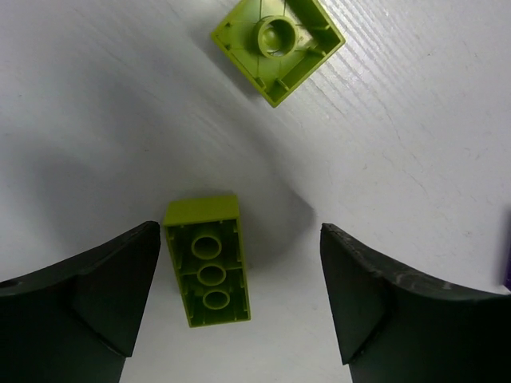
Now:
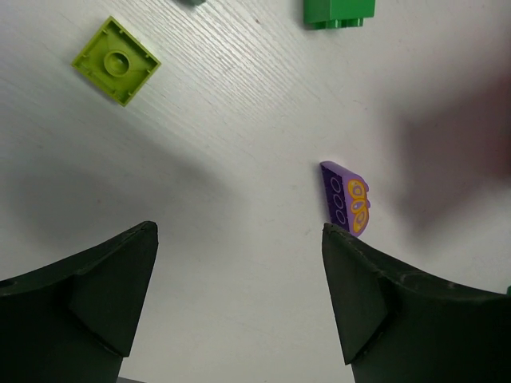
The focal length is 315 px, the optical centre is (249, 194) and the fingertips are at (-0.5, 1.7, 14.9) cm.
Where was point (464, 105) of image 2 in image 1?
out of view
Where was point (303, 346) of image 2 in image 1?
out of view
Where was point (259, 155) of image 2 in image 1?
[433, 186]
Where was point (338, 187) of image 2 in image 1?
out of view
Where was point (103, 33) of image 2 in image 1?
out of view
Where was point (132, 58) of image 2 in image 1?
[299, 30]
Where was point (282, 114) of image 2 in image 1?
[486, 130]
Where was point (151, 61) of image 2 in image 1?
[329, 37]
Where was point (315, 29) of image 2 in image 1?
out of view
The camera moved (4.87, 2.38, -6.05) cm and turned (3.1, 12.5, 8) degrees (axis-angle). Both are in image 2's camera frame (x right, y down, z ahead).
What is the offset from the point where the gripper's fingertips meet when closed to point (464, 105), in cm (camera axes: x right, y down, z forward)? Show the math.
Match in image 1: out of view, so can't triangulate
Depth by eye ≈ 28.5 cm
Right of the camera ≈ 19.8 cm
Down from the camera ≈ -8.2 cm
Offset = (right, down, depth) − fingertips = (19.8, -8.2, 28.5) − (-0.5, 1.7, 14.9) = (20.3, -9.9, 13.6) cm
Between the fingers? no
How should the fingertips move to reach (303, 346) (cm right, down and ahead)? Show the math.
Match in image 1: out of view, so can't triangulate
Depth by eye ≈ 34.6 cm
Right of the camera ≈ 5.9 cm
Down from the camera ≈ 16.9 cm
Offset = (right, down, depth) − fingertips = (5.9, 16.9, 34.6) − (-0.5, 1.7, 14.9) = (6.4, 15.2, 19.7) cm
Between the fingers? no
